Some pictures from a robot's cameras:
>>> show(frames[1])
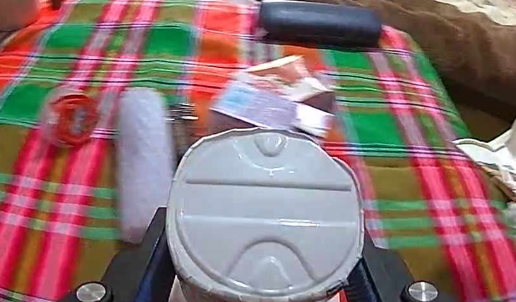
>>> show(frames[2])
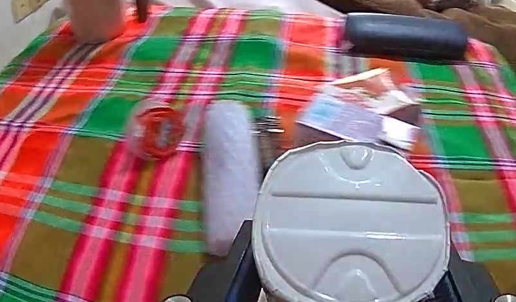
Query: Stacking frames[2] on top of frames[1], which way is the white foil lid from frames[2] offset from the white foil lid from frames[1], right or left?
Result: right
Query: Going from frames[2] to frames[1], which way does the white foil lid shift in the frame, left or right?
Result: left
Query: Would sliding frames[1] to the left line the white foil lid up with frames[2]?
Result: no
